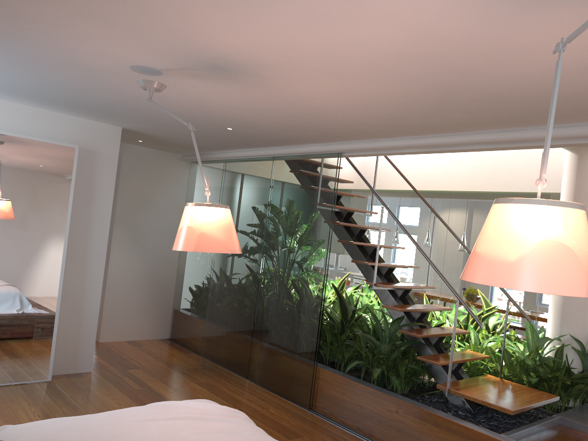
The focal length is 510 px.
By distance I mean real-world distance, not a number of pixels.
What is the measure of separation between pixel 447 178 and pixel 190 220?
4.55 meters

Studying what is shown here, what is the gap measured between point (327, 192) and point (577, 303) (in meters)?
2.33

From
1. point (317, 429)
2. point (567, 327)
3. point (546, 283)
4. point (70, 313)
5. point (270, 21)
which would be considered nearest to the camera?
point (546, 283)

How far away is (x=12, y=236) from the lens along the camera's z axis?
166 inches

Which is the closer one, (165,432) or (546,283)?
(546,283)

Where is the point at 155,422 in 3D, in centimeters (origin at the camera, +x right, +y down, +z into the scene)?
(-65, 96, 241)

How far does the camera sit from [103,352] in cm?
552

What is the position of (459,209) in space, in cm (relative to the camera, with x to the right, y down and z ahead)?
(205, -13, 631)

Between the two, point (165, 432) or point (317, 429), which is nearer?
point (165, 432)

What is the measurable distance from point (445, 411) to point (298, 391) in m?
1.34

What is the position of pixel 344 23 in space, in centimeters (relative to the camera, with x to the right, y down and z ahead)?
(19, -74, 192)

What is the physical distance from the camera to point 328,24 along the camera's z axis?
1951 millimetres

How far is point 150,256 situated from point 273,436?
3.17 m

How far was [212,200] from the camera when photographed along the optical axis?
6.05 m

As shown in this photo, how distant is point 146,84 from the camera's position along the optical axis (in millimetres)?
2774

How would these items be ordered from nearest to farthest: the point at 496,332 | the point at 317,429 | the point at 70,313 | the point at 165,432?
the point at 165,432, the point at 317,429, the point at 70,313, the point at 496,332

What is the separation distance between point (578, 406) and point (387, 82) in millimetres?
3481

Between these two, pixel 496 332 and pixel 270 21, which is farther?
pixel 496 332

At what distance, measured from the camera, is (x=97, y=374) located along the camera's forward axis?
4.79 meters

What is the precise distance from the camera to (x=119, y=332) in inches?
239

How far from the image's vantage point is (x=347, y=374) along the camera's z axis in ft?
14.9

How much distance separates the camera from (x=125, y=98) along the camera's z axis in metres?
3.63

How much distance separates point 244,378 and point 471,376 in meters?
2.20
